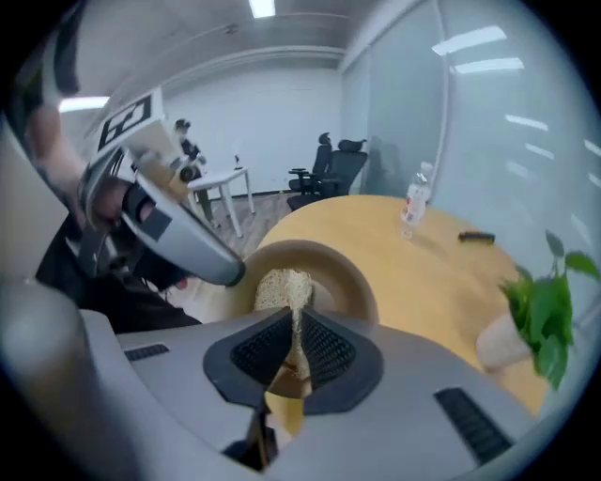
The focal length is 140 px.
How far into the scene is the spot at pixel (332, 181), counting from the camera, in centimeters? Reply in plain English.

From the lens, the spot at pixel (332, 181) is about 117.2 centimeters away.

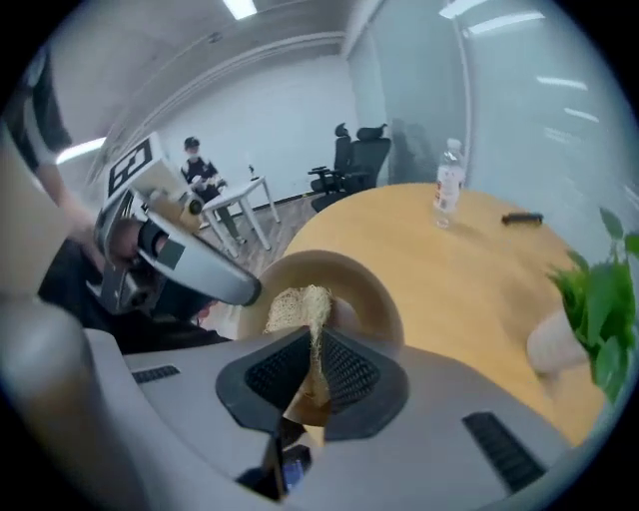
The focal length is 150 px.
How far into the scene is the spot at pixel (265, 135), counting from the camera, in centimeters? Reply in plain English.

From the lens, the spot at pixel (265, 135) is about 227.1 centimeters away.

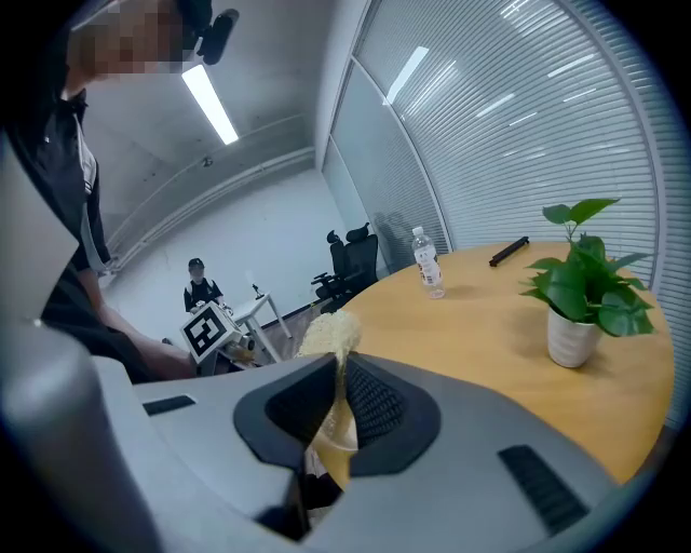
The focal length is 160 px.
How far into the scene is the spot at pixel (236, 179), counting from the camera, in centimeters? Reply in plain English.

From the lens, the spot at pixel (236, 179) is about 254.2 centimeters away.

